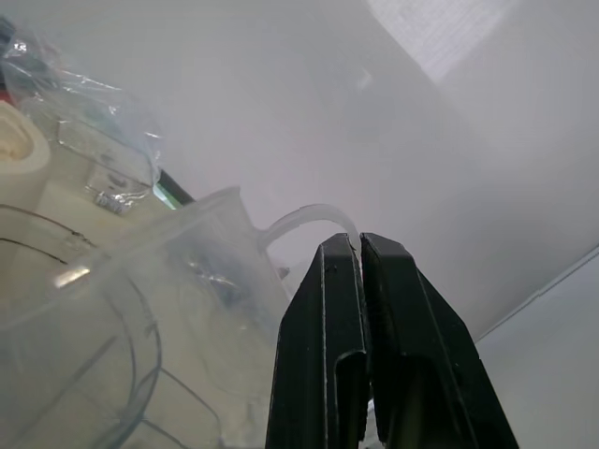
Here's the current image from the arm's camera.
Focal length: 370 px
Operator: camera to the spot at [460, 324] longer than camera to the spot at [68, 140]? Reply YES or NO.
Robot: NO
Operator: Camera distance of the spot at [374, 275]? Tell me briefly.
Robot: Estimated at 3.0 inches.
Operator: What's the range from the camera to the spot at [382, 302]? Tell me briefly.
Robot: Depth: 2.7 inches.
Operator: Let me know the depth of the spot at [404, 329]. Tell me briefly.
Robot: Roughly 2.4 inches from the viewpoint.
Operator: How far does the spot at [392, 291] lie from the point of view of this shot? Answer in a sentence.
Robot: It's 2.7 inches away.
Operator: At what distance from the camera does the spot at [357, 317] appear? Answer in a sentence.
Robot: I'd estimate 2.6 inches.
